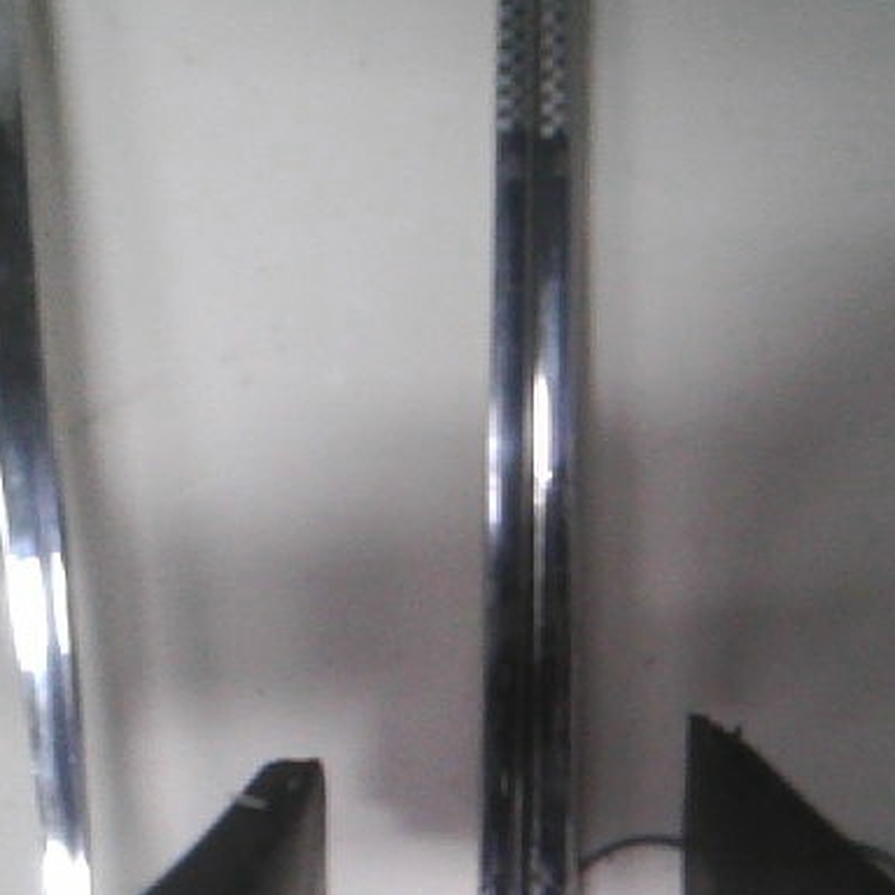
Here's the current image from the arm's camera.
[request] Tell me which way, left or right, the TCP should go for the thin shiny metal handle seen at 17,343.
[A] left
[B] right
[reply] [A] left
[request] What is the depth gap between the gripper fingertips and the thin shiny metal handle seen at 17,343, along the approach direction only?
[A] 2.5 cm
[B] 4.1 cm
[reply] [A] 2.5 cm
